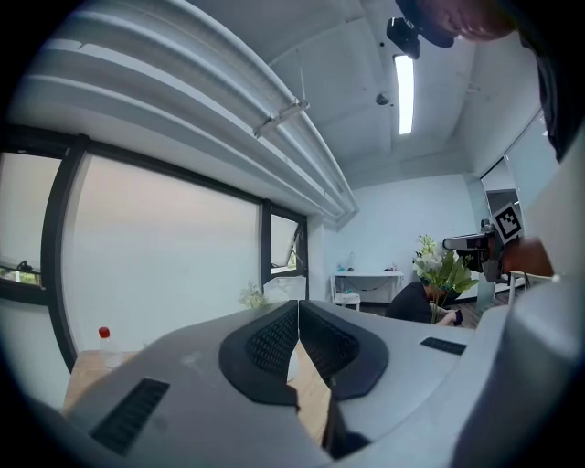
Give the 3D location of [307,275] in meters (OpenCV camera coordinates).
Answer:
(0.196, 0.652, 2.107)

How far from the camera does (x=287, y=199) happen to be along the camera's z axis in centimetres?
154.1

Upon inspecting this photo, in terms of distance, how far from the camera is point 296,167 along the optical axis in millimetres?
1354

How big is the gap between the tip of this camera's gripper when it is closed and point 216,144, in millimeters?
1035

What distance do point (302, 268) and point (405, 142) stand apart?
3.101m

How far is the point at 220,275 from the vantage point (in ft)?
3.470

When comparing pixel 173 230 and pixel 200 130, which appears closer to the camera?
pixel 200 130

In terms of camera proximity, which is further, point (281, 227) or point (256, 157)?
point (281, 227)

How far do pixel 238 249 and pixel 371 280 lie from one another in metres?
2.362

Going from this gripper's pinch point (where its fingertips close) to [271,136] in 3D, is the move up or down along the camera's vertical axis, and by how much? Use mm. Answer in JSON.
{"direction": "up", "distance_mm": 736}

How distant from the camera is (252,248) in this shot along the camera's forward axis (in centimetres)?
138.1

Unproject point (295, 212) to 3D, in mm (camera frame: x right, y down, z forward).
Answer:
(9, -316, 2000)

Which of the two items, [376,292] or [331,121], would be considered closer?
[331,121]

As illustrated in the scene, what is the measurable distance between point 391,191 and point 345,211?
1023 millimetres

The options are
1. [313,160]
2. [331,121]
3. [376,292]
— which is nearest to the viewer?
[313,160]

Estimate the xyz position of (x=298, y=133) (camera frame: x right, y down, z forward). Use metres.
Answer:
(0.025, -0.756, 0.907)

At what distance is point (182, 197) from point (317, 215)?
1.764m

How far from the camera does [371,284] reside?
2.321 m

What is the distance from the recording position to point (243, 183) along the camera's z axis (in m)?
1.106

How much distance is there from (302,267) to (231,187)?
1526mm

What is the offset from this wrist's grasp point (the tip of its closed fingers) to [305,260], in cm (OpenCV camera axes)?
(15.8, 36.8, 201.5)

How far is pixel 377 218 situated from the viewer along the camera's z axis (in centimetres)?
243.5

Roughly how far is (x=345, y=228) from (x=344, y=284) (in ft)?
3.711

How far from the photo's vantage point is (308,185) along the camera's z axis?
163.4 centimetres

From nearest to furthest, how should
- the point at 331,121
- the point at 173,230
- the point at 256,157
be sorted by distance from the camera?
the point at 173,230
the point at 256,157
the point at 331,121

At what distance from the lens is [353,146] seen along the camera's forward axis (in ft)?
7.554

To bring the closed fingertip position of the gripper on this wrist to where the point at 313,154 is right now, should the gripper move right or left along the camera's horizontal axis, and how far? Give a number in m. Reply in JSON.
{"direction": "right", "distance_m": 0.156}
